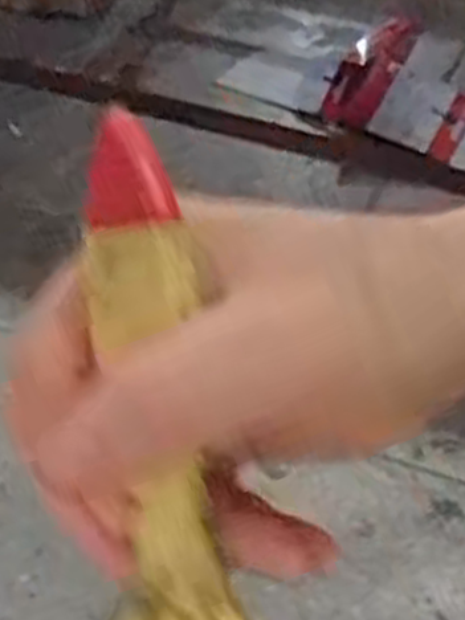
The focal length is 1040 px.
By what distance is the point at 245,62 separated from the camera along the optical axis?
7.795 ft

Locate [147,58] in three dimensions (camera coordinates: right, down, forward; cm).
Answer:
(-18.7, -54.4, 236.4)

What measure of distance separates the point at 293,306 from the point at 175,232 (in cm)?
2.7

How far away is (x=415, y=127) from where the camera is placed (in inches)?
79.52

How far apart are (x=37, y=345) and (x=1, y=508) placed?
46.01 inches

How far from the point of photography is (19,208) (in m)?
1.78

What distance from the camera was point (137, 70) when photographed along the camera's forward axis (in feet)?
7.72

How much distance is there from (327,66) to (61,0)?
2.535 feet

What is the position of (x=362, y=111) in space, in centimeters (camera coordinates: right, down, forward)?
(24.2, -36.6, 202.0)

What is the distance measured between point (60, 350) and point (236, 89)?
2107 millimetres

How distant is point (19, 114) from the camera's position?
1.88m

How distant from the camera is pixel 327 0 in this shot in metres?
2.59

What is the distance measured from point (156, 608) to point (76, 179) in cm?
167.8

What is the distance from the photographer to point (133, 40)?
7.889 ft

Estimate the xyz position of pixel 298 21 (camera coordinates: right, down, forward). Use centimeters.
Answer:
(15.2, -66.3, 253.2)

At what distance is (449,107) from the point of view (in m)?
2.08

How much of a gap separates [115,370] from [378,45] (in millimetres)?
2067

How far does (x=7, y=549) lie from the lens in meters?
1.29
